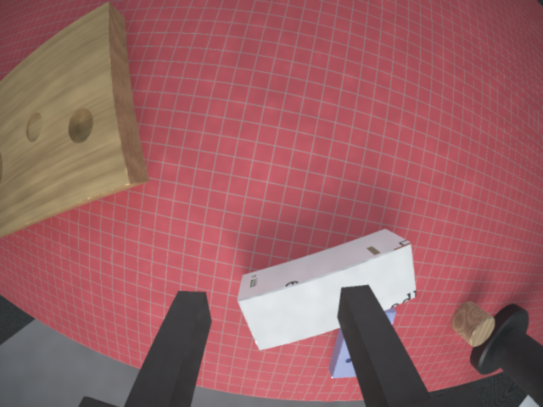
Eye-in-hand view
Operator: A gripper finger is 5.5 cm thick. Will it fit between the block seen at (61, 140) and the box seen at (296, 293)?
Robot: yep
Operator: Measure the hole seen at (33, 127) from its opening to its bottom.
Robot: 0.3 cm
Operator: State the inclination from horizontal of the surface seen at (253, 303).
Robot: 0°
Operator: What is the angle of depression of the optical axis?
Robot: 82°
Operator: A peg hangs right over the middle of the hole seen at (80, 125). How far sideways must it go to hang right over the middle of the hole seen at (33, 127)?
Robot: 5.3 cm
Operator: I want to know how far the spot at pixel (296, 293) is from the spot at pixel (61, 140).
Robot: 17.7 cm
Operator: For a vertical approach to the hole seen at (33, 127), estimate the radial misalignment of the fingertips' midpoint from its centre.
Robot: 20.1 cm
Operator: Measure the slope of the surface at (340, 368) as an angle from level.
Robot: 1°
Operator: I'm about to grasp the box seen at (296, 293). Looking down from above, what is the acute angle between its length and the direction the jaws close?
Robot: 16°
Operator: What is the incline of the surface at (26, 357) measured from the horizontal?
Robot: 90°
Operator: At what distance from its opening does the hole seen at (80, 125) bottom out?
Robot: 1.0 cm
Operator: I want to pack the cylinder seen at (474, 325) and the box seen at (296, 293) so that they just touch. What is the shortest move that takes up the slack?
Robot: 9.1 cm
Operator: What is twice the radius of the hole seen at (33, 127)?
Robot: 2.2 cm
